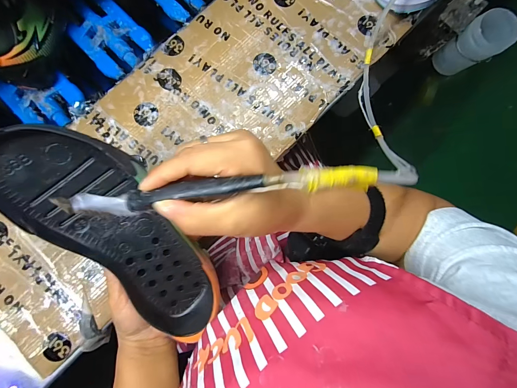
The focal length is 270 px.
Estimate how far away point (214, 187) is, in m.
0.168
